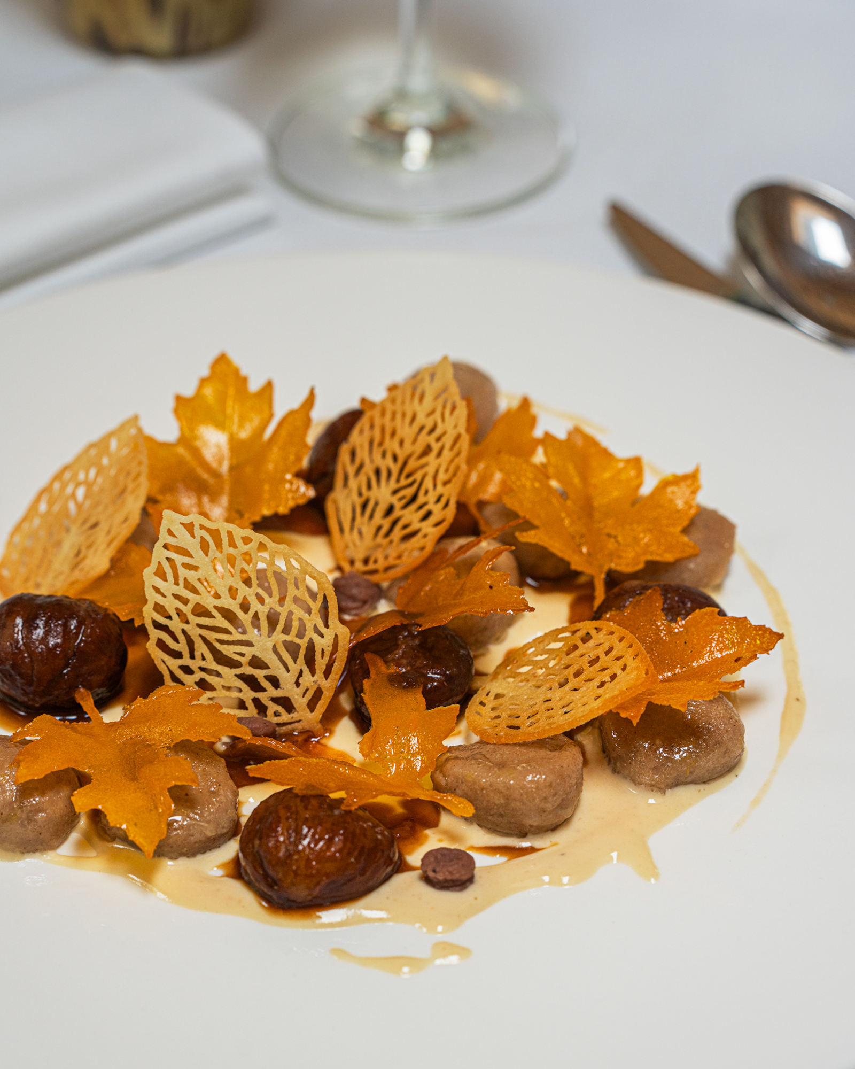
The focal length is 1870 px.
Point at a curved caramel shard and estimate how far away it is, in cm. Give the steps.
Pixel: (398, 477)
Edges: (362, 573), (445, 357)
Size in the image = √((445 − 362)² + (573 − 357)²) = 231 px
Physical size ≈ 4.6 cm
Depth = focal length × physical size / size in the image = 1870 × 4.6 / 231 = 37.2 cm
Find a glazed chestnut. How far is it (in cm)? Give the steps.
Pixel: (313, 852)
Edges: (240, 845), (398, 856)
Size in the image = √((398 − 240)² + (856 − 845)²) = 158 px
Physical size ≈ 2.7 cm
Depth = focal length × physical size / size in the image = 1870 × 2.7 / 158 = 32.0 cm
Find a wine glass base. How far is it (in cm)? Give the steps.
Pixel: (421, 158)
Edges: (271, 149), (568, 149)
Size in the image = 568 − 271 = 297 px
Physical size ≈ 8.5 cm
Depth = focal length × physical size / size in the image = 1870 × 8.5 / 297 = 53.5 cm
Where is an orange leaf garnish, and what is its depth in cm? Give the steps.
Pixel: (126, 757)
Edges: (15, 778), (248, 731)
Size in the image = √((248 − 15)² + (778 − 731)²) = 238 px
Physical size ≈ 4.1 cm
Depth = focal length × physical size / size in the image = 1870 × 4.1 / 238 = 32.2 cm
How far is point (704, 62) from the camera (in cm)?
60.0
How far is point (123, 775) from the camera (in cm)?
32.5
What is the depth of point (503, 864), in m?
0.33
